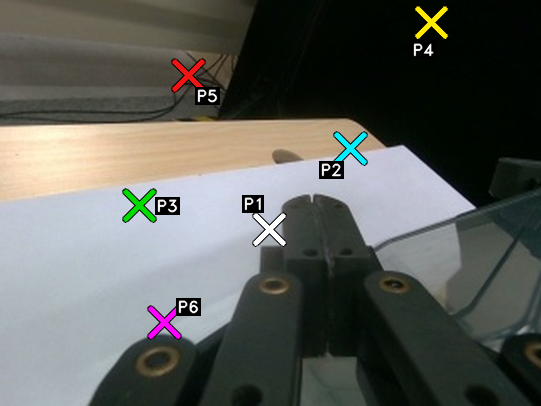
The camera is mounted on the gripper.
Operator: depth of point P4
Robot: 1.000 meters.
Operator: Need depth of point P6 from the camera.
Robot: 0.204 meters.
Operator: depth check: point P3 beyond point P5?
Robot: Nope.
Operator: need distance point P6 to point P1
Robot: 0.121 meters.
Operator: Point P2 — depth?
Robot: 0.554 meters.
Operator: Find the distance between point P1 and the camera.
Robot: 0.300 meters.
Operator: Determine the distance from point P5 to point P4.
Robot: 1.392 meters.
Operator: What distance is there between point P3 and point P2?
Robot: 0.375 meters.
